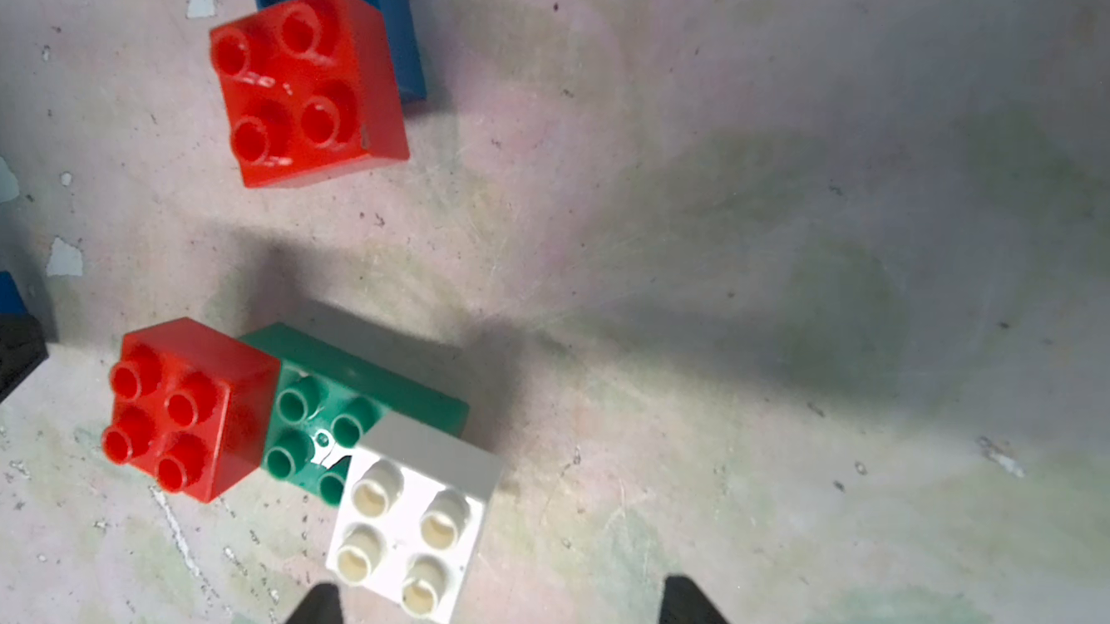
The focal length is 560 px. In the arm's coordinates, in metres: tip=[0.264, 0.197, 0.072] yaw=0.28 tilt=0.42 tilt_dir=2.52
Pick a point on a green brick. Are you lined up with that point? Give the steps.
Green brick: pixel (341, 404)
Going straight down, the gripper lands at: (547, 442)
Offset right in the picture ≈ -0.051 m
Offset up in the picture ≈ 0.011 m
Picture right, in the arm's axes = (cos(yaw), sin(yaw)) = (cos(0.28), sin(0.28)) = (0.961, 0.276)
Picture up, in the arm's axes = (-sin(yaw), cos(yaw)) = (-0.276, 0.961)
Move = offset right × picture right + offset up × picture up = -0.051 × (0.961, 0.276) + 0.011 × (-0.276, 0.961) = (-0.052, -0.004) m
Target = tip + move = (0.264, 0.197) + (-0.052, -0.004) = (0.212, 0.193) m
Length of the move = √((-0.052)² + (-0.004)²) = 0.052 m
Lined up (within 0.02 m)? 0.052 ≥ 0.02, so no
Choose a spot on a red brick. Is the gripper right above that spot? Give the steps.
Red brick: pixel (191, 404)
Going straight down, the gripper lands at: (547, 442)
Offset right in the picture ≈ -0.079 m
Offset up in the picture ≈ 0.015 m
Picture right, in the arm's axes = (cos(yaw), sin(yaw)) = (cos(0.28), sin(0.28)) = (0.961, 0.276)
Picture up, in the arm's axes = (-sin(yaw), cos(yaw)) = (-0.276, 0.961)
Move = offset right × picture right + offset up × picture up = -0.079 × (0.961, 0.276) + 0.015 × (-0.276, 0.961) = (-0.080, -0.007) m
Target = tip + move = (0.264, 0.197) + (-0.080, -0.007) = (0.184, 0.190) m
Length of the move = √((-0.080)² + (-0.007)²) = 0.080 m
Lined up (within 0.02 m)? 0.080 ≥ 0.02, so no
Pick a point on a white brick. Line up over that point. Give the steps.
White brick: pixel (411, 524)
Going straight down, the gripper lands at: (547, 442)
Offset right in the picture ≈ -0.024 m
Offset up in the picture ≈ -0.005 m
Picture right, in the arm's axes = (cos(yaw), sin(yaw)) = (cos(0.28), sin(0.28)) = (0.961, 0.276)
Picture up, in the arm's axes = (-sin(yaw), cos(yaw)) = (-0.276, 0.961)
Move = offset right × picture right + offset up × picture up = -0.024 × (0.961, 0.276) + (-0.005) × (-0.276, 0.961) = (-0.022, -0.011) m
Target = tip + move = (0.264, 0.197) + (-0.022, -0.011) = (0.242, 0.186) m
Length of the move = √((-0.022)² + (-0.011)²) = 0.025 m
Lined up before moving (within 0.02 m)? 0.025 ≥ 0.02, so no
